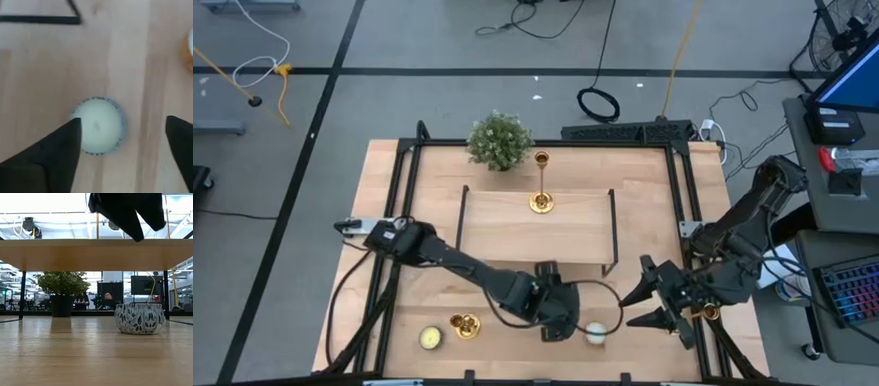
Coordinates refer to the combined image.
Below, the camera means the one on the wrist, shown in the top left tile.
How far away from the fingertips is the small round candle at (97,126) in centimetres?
roughly 9.0 centimetres
